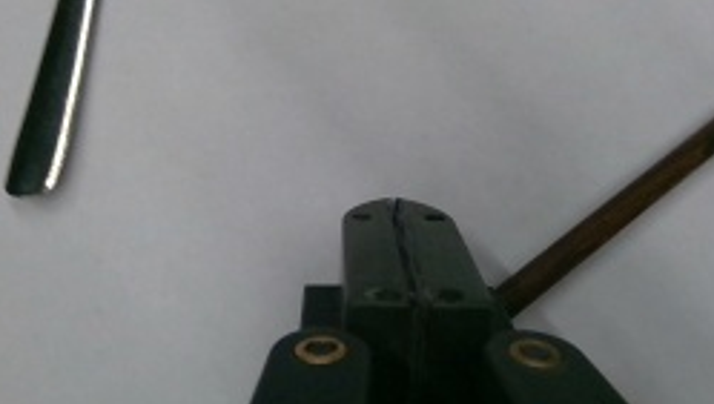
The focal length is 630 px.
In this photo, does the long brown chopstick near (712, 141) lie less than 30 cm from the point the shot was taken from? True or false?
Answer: true
